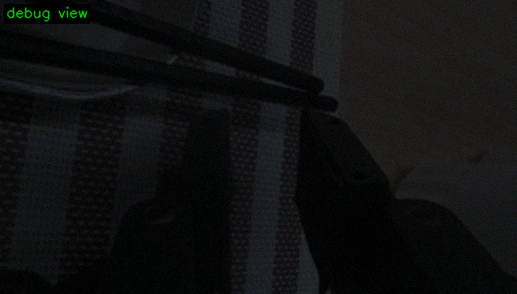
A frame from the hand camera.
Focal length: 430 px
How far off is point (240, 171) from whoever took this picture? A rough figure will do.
134 millimetres
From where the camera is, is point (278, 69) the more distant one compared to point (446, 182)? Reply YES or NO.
NO
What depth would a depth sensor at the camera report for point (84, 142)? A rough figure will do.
103 millimetres
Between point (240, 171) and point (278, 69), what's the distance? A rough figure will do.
40 millimetres
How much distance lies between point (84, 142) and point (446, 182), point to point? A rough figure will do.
130 millimetres
